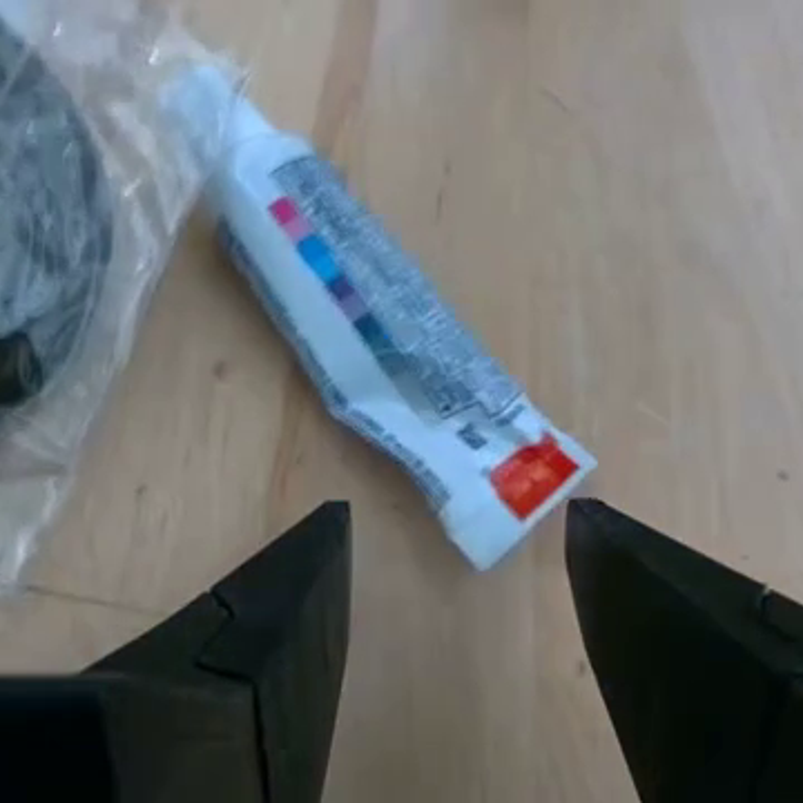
How far is the small white tube seen at [384, 335] laterally from where the fingertips are (meters)? Answer in a sentence.
Answer:
The lateral shift required before the jaws line up with the small white tube seen at [384, 335] is 0.011 m to the left.
Report the small white tube seen at [384, 335]'s offset above or below the gripper's aim line in the gripper's frame. I need it in meters. Answer in a sentence.
Answer:
In the wrist camera image, the vertical offset of the small white tube seen at [384, 335] from the gripper's pointing line is 0.024 m up.
What is the forward (approach-axis) distance from the jaw tips to the small white tube seen at [384, 335] (meters)? Answer in a sentence.
Answer:
The forward distance from the fingertips along the gripper's pointing direction to the small white tube seen at [384, 335] is 0.023 m.
